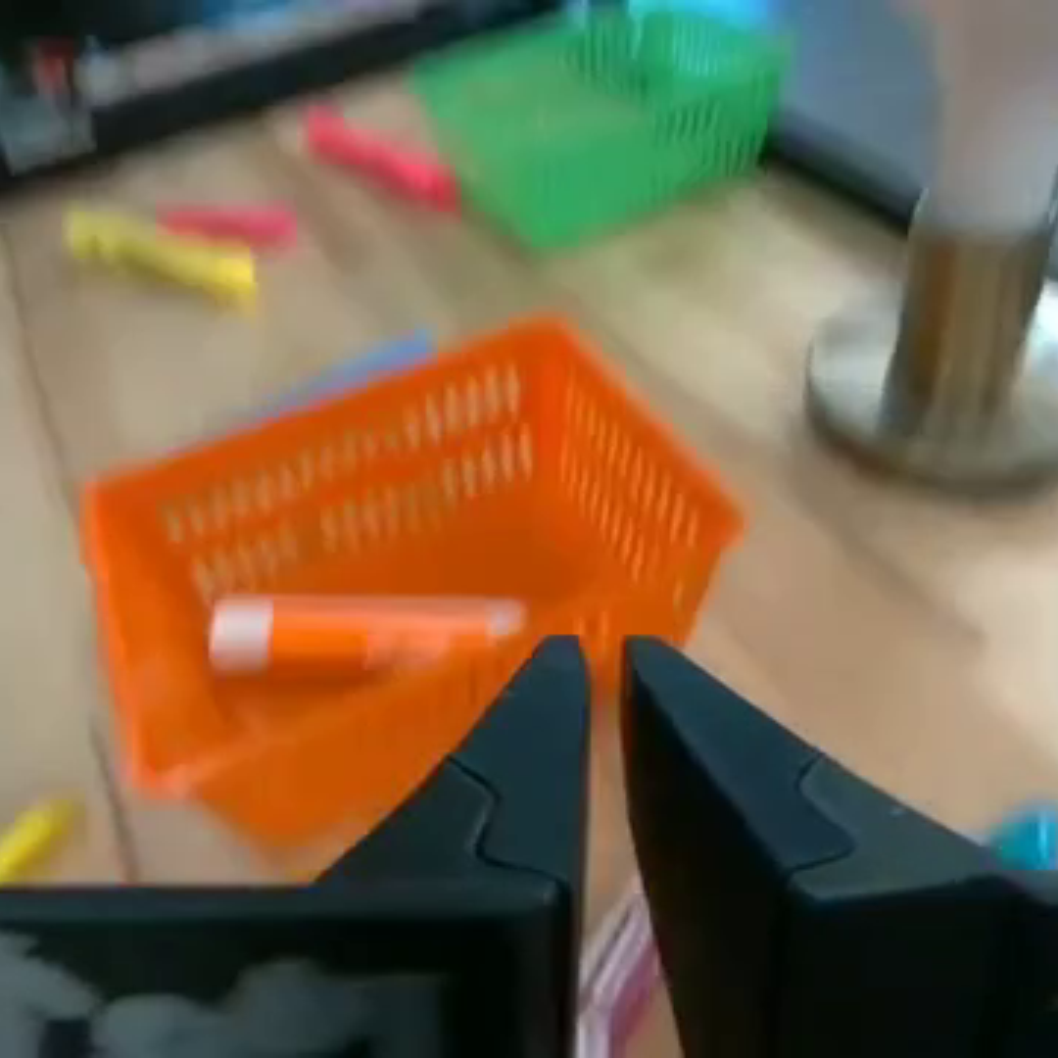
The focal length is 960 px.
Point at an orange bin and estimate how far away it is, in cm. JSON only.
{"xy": [489, 480], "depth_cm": 31.8}
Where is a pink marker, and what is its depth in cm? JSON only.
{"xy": [398, 166], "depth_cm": 48.9}
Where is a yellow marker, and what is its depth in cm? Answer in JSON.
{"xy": [110, 239], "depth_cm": 47.2}
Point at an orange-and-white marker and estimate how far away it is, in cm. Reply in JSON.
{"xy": [280, 633], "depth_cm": 27.6}
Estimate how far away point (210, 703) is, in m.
0.27
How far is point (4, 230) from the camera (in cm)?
52.6
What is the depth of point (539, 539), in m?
0.31
